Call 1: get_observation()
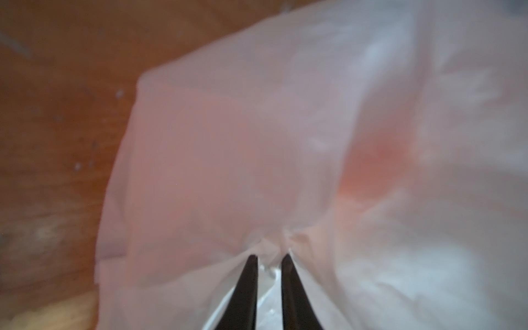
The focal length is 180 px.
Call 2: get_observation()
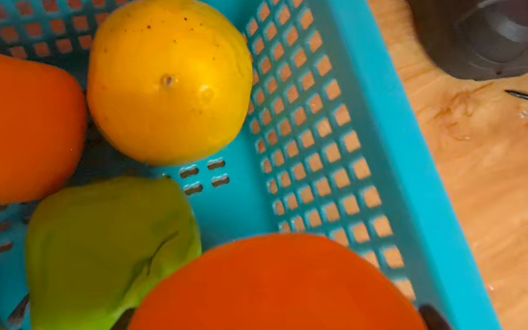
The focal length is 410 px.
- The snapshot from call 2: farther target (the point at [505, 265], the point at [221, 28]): the point at [505, 265]
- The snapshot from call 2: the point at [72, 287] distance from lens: 15.7 cm
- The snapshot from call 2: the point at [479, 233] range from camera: 26.7 cm
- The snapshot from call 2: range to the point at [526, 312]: 26.2 cm
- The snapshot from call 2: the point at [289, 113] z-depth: 19.8 cm
